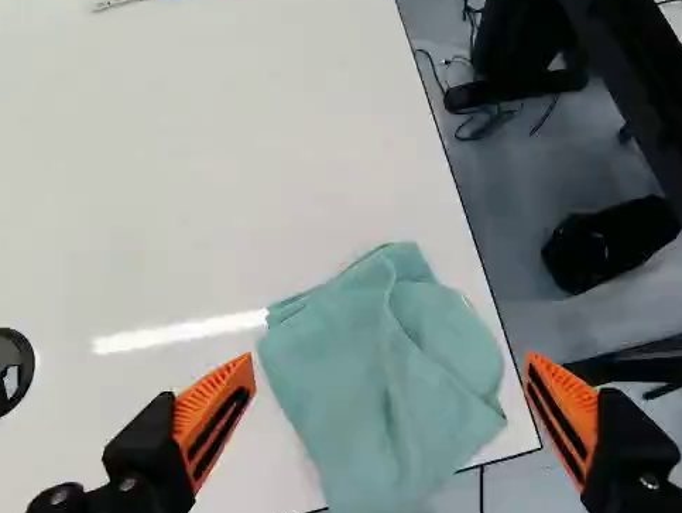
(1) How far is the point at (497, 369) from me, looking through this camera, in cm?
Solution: 28.5
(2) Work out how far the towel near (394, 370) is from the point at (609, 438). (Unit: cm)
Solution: 19.5
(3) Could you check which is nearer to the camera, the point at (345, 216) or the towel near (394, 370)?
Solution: towel near (394, 370)
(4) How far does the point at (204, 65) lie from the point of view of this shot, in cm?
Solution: 46.6
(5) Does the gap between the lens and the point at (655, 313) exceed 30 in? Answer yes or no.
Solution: yes
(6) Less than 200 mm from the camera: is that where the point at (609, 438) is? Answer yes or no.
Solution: yes
